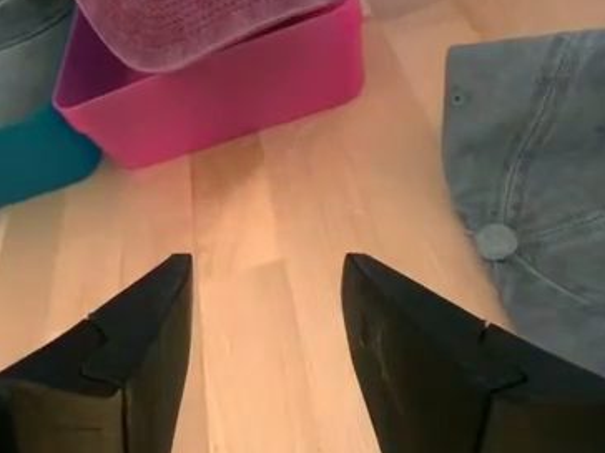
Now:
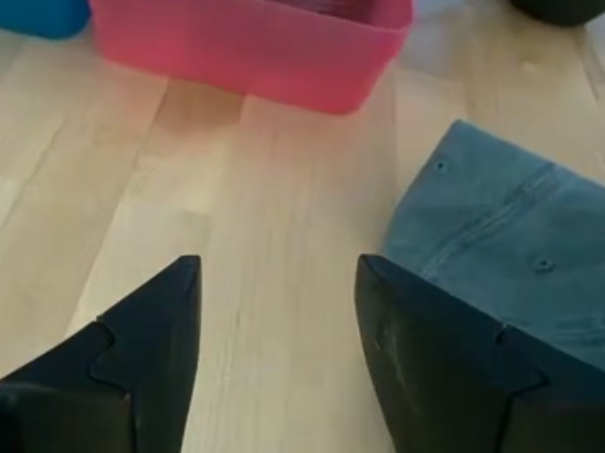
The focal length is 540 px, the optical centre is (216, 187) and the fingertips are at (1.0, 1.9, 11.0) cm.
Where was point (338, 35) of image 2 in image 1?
[300, 38]
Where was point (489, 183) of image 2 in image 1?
[512, 89]
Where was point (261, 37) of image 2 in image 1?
[237, 79]
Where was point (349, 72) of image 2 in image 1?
[332, 59]
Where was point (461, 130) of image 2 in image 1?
[457, 54]
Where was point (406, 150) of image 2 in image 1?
[426, 95]
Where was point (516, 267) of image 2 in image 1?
[592, 147]
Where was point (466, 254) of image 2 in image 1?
[535, 162]
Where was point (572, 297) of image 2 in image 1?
out of view
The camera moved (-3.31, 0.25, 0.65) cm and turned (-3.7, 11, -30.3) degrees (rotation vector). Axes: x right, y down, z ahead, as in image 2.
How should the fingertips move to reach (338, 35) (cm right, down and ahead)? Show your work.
Match in image 1: (300, 38)
Lens distortion: small
Without the rotation = (300, 38) rotated by (3.7, -11, 30.3) degrees = (273, 42)
Disparity in x = 273 - 338 = -65 px
Pixels from centre = 273 - 216 = 57 px
Depth = (focal length * move right - pixels from centre * move ahead) / disparity = (540 * (-3.31) - 57 * 0.65) / (-65) = (-1787.4 - 37.05) / (-65) = -1824.45 / (-65) = 28.1 cm
Right of the camera = (x - centre x) * depth / focal length = (338 - 216) * 28.1 / 540 = 6.3 cm
Down from the camera = (y - centre y) * depth / focal length = (35 - 187) * 28.1 / 540 = -7.9 cm
From the fingertips = (right, down, depth) - fingertips = (6.3, -7.9, 28.1) - (1.0, 1.9, 11.0) = (5.3, -9.8, 17.1) cm
Between the fingers? no
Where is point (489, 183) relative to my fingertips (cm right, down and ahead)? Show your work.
Match in image 1: (512, 89)
Lens distortion: small
Without the rotation = (512, 89) rotated by (3.7, -11, 30.3) degrees = (410, 189)
Disparity in x = 410 - 489 = -79 px
Pixels from centre = 410 - 216 = 194 px
Depth = (focal length * move right - pixels from centre * move ahead) / disparity = (540 * (-3.31) - 194 * 0.65) / (-79) = (-1787.4 - 126.1) / (-79) = -1913.5 / (-79) = 24.2 cm
Right of the camera = (x - centre x) * depth / focal length = (489 - 216) * 24.2 / 540 = 12.2 cm
Down from the camera = (y - centre y) * depth / focal length = (183 - 187) * 24.2 / 540 = -0.2 cm
From the fingertips = (right, down, depth) - fingertips = (12.2, -0.2, 24.2) - (1.0, 1.9, 11.0) = (11.2, -2.1, 13.2) cm
Between the fingers? no
